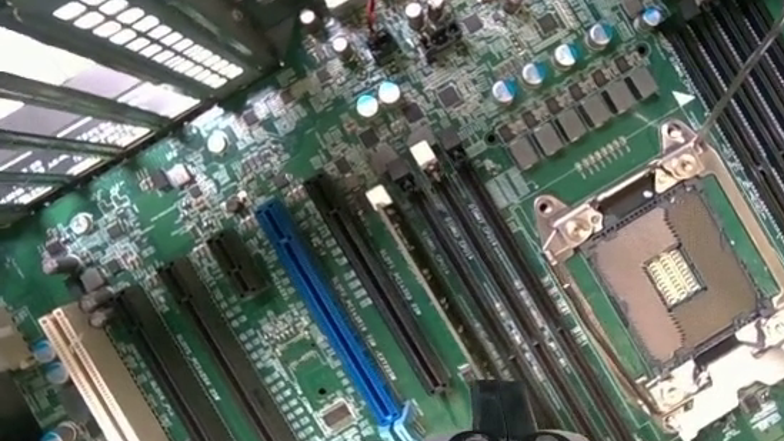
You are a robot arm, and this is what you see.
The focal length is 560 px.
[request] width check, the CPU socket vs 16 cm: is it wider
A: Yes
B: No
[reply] B
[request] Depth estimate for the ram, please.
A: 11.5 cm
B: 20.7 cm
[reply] B
